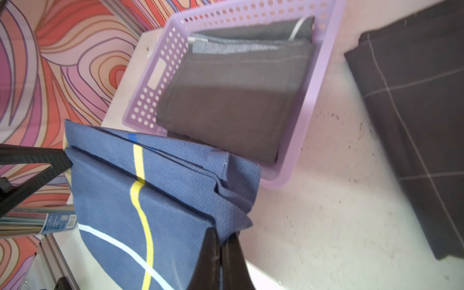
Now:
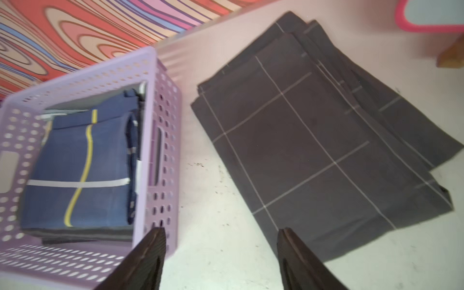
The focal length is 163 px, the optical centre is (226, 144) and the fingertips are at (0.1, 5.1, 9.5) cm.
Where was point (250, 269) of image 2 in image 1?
[374, 231]
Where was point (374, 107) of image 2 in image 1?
out of view
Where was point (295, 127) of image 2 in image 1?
out of view
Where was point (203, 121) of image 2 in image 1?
[358, 72]
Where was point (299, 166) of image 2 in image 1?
out of view
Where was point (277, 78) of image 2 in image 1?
out of view
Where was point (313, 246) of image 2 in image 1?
out of view
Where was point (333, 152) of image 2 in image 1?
out of view
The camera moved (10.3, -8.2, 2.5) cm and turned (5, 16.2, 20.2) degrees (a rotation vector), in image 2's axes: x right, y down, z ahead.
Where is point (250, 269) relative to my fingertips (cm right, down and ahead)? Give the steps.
In image 1: (374, 231)
Lens distortion: small
With the camera's turn undone = (374, 231) rotated by (-5, -16.2, -20.2) degrees = (328, 189)
Parallax in y = 189 - 269 = -80 px
Pixels from centre = 189 - 144 = 45 px
Depth = (focal length * move down - pixels from centre * move ahead) / parallax = (163 * (-8.2) - 45 * 2.5) / (-80) = (-1336.6 - 112.5) / (-80) = -1449.1 / (-80) = 18.1 cm
Right of the camera ≈ 2.8 cm
Down from the camera ≈ 12.9 cm
Offset = (right, down, depth) - fingertips = (2.8, 12.9, 18.1) - (0.1, 5.1, 9.5) = (2.7, 7.8, 8.6) cm
Between the fingers? no
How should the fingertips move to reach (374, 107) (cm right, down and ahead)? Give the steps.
In image 1: out of view, so can't triangulate
Depth ≈ 18.4 cm
Right of the camera ≈ 16.8 cm
Down from the camera ≈ -4.0 cm
Offset = (right, down, depth) - fingertips = (16.8, -4.0, 18.4) - (0.1, 5.1, 9.5) = (16.7, -9.1, 8.9) cm
Between the fingers? no
